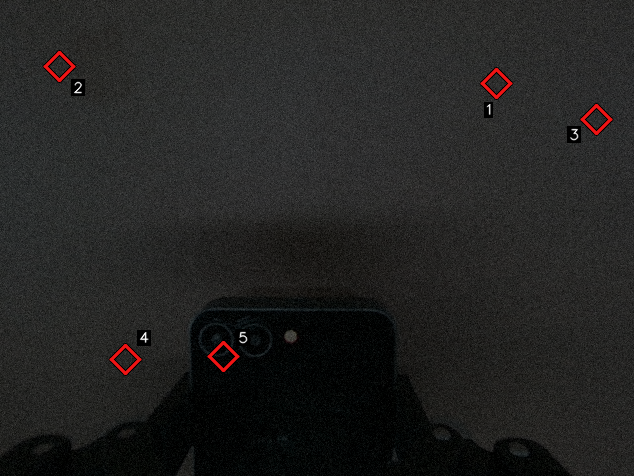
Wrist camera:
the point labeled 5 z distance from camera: 130 mm
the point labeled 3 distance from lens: 170 mm
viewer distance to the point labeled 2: 161 mm
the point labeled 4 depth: 181 mm
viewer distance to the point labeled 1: 167 mm
